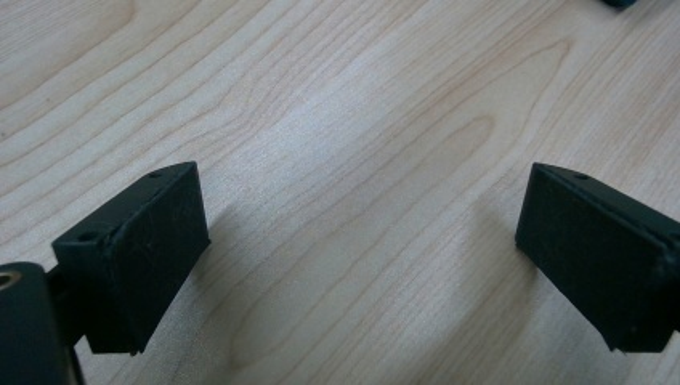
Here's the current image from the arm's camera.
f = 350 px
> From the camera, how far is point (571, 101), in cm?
11.6
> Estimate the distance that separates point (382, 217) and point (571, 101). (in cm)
7.8
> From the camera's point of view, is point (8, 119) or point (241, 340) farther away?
point (8, 119)
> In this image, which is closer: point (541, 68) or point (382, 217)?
point (382, 217)
